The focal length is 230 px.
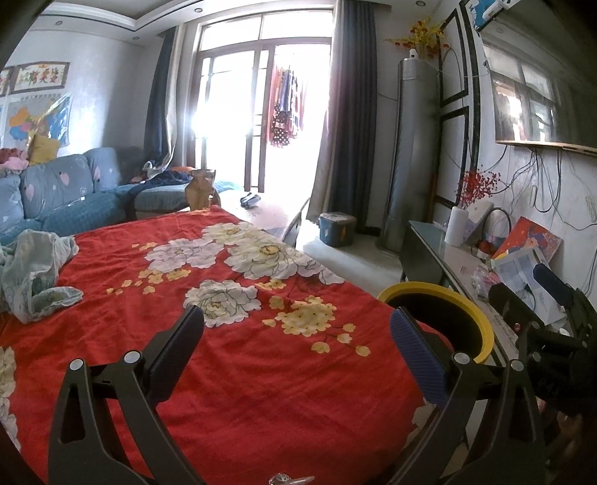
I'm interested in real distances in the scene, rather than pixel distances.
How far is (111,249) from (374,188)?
214.3cm

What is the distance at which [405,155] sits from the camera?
1683 millimetres

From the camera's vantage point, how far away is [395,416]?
151 millimetres

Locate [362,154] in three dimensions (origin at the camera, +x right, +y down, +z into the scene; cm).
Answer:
(59.6, -82.2, 199.1)

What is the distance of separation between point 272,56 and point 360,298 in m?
2.84

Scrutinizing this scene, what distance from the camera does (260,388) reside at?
7.18 inches

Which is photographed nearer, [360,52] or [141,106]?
[360,52]

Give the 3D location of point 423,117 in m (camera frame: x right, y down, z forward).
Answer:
(1.058, -1.059, 1.528)

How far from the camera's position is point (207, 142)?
2.52m

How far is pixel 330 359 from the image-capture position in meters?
0.22

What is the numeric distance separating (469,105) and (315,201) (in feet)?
5.44

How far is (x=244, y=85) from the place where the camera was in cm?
222.1

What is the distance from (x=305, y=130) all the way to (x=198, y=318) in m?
3.04

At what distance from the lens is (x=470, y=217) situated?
101.6 cm

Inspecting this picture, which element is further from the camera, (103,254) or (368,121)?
(368,121)

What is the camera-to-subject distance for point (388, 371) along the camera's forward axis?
20.3 centimetres

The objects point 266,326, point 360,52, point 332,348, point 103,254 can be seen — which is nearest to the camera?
point 332,348

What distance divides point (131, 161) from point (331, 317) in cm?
318.6

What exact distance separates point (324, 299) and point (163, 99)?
2.97m

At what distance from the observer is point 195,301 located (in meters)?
0.29

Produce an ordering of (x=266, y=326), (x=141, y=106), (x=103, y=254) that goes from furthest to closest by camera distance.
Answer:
1. (x=141, y=106)
2. (x=103, y=254)
3. (x=266, y=326)

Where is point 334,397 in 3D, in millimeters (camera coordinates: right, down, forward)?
(34, 143, 176)

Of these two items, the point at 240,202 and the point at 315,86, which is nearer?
the point at 240,202
